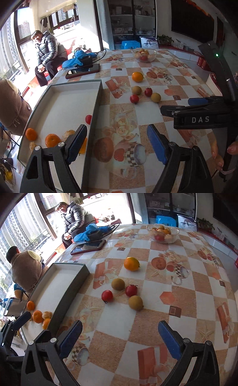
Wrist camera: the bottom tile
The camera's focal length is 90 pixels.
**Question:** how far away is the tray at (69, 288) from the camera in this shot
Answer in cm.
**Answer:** About 18.9cm.

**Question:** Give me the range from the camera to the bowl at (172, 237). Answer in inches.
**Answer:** Depth: 8.8in.

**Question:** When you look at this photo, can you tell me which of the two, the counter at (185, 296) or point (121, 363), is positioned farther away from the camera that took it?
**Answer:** The counter at (185, 296) is further.

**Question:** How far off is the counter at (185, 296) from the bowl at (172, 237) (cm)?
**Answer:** 20.8cm

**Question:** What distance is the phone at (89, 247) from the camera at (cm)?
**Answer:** The phone at (89, 247) sits about 32.7cm away.

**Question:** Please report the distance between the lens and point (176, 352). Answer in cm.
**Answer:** Somewhere near 5.7cm.

